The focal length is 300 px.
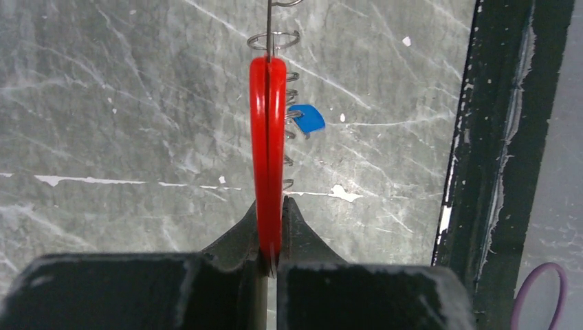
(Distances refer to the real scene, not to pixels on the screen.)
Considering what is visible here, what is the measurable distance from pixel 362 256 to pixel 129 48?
0.33m

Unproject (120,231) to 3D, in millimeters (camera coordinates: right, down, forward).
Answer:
(-174, 66, 302)

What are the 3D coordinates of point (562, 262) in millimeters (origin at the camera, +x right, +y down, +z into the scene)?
(353, 125, 383)

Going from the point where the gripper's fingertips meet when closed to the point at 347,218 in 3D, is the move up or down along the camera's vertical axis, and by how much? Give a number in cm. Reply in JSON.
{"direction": "down", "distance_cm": 4.0}

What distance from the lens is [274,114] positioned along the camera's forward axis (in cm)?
6.5

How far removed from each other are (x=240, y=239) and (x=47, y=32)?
0.31 m

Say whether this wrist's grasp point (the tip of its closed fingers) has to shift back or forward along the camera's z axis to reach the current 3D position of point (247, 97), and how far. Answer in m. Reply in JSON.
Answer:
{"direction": "forward", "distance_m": 0.151}

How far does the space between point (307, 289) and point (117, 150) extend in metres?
0.31

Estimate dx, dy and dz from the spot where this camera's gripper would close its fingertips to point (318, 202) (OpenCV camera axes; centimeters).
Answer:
(3.7, 2.2, 17.8)

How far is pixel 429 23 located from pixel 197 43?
0.24 meters

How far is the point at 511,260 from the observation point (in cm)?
37.0

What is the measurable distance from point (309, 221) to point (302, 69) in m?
0.16

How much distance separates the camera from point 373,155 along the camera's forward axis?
328 mm

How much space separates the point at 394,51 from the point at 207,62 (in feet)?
0.64

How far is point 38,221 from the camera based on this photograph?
0.948 feet

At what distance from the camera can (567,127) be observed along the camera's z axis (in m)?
0.35

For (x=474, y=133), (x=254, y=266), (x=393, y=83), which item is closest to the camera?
(x=254, y=266)

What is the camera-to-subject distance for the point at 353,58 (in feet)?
1.01

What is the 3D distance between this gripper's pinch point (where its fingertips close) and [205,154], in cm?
17.6

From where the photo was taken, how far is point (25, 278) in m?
0.03

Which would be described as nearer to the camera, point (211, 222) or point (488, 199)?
point (211, 222)

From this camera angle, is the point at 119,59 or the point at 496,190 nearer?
the point at 119,59

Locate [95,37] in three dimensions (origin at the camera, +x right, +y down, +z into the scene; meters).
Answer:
(-0.182, -0.120, 0.273)

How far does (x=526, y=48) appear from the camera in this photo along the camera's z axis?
331mm

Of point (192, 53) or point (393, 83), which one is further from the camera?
point (393, 83)

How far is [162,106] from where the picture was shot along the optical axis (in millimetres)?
290

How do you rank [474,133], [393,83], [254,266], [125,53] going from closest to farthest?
1. [254,266]
2. [125,53]
3. [393,83]
4. [474,133]
